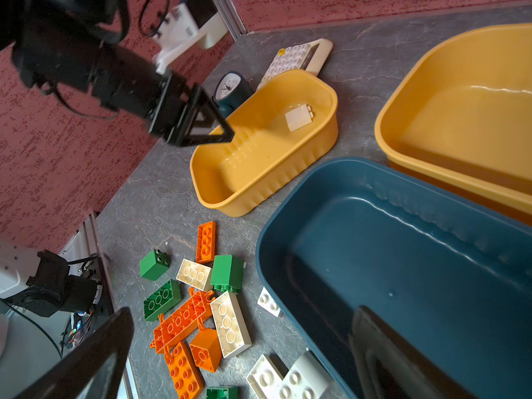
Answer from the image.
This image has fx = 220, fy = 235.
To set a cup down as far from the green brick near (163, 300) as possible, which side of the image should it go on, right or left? Right
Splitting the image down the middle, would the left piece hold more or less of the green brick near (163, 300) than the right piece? More
